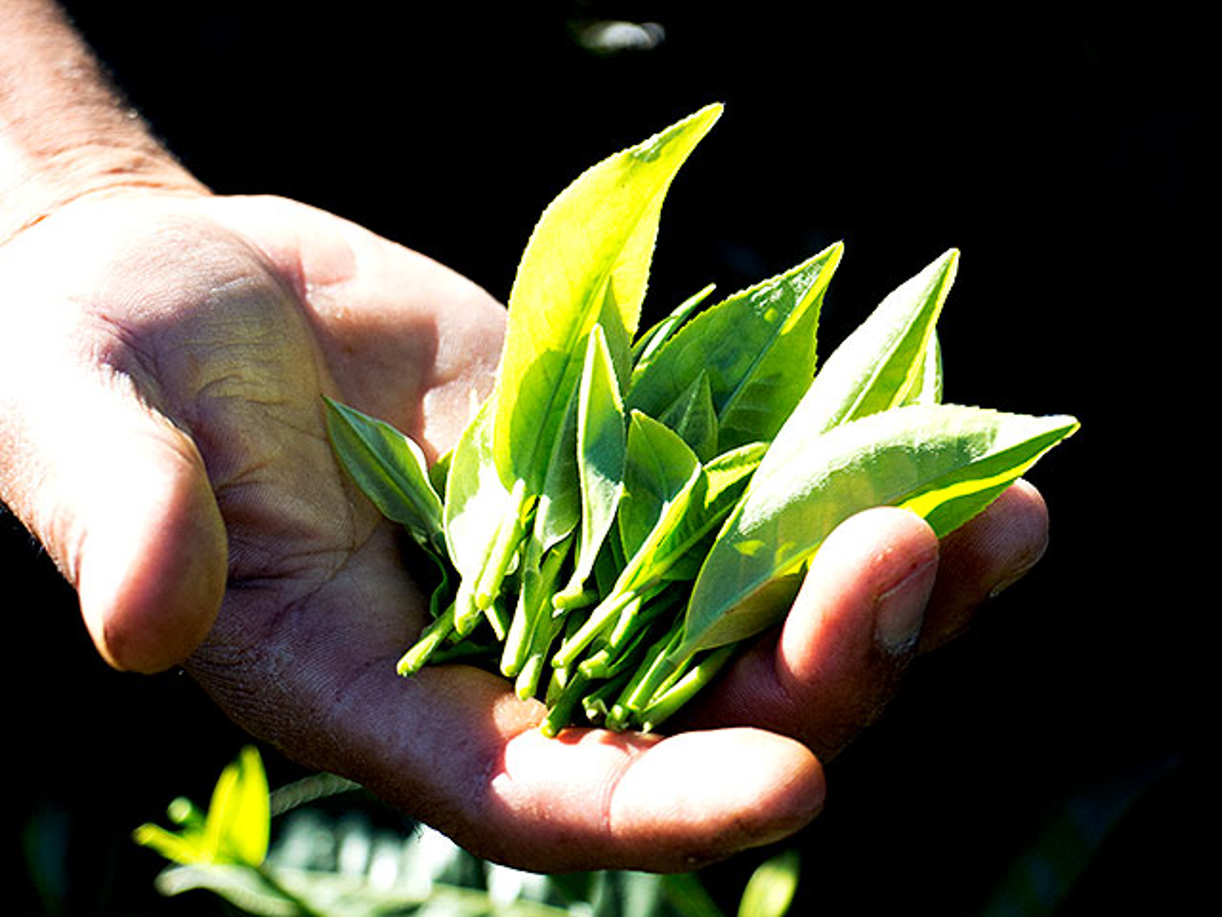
I'm curious how wide the bunch of tea leaves @ x=671, y=455 is.
[A] 7.9 cm
[B] 14.1 cm
-> A
Does the yellow-green leaf @ x=581, y=289 fit in 3 cm of space side to side?
[A] No
[B] Yes
-> B
Looking at this photo, what's the depth of the green leaf @ x=846, y=486?
[A] 9.1 cm
[B] 27.2 cm
[C] 15.7 cm
[D] 47.1 cm
-> B
